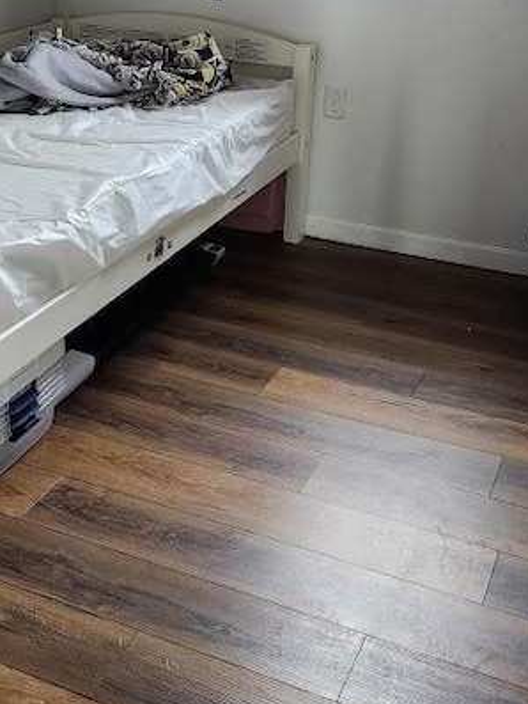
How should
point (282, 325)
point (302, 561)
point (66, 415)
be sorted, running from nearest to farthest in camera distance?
point (302, 561), point (66, 415), point (282, 325)

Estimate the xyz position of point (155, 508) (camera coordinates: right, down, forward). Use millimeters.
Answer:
(-228, 317, 2120)

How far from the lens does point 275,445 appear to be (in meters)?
2.35

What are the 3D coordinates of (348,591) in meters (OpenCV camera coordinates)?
(0.15, 0.43, 1.93)

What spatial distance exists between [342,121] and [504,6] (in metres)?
0.64

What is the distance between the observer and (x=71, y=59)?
2826mm

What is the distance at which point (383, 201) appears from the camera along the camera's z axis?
3.38 metres

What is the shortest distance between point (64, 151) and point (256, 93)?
0.85m

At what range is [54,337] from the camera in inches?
79.5

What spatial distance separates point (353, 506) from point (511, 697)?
53cm

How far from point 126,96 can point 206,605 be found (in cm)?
158

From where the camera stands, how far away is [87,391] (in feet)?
8.26

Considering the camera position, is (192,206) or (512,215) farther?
(512,215)

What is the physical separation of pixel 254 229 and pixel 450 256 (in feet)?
2.27

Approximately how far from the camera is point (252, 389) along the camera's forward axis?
8.45 ft

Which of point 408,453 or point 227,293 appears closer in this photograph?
point 408,453

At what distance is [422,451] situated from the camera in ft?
7.75

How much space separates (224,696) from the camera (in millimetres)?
1695

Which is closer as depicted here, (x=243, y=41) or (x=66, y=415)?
(x=66, y=415)

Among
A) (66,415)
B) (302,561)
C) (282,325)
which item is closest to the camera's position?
(302,561)

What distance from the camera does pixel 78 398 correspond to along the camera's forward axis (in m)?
2.49

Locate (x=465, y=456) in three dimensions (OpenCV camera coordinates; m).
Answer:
(0.45, 0.23, 2.35)

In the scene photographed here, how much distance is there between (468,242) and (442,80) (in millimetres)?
543
